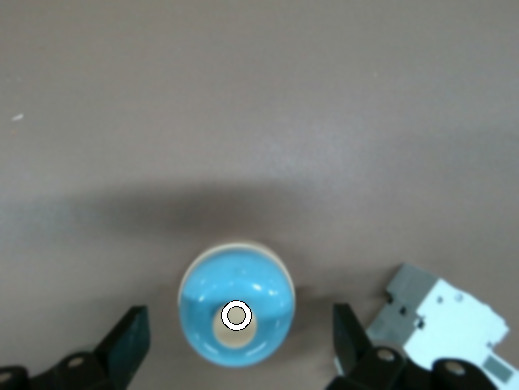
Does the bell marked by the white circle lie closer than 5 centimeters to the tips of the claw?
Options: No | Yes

Yes

